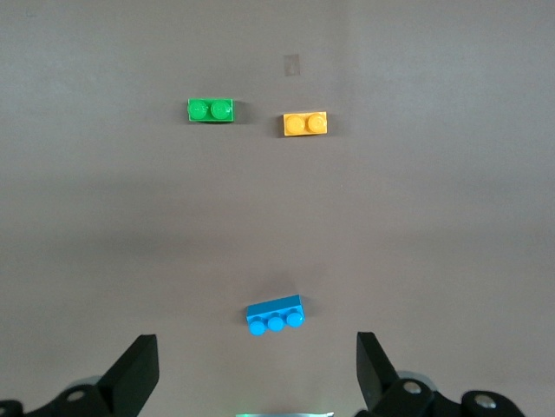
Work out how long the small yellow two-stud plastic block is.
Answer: Around 6 cm
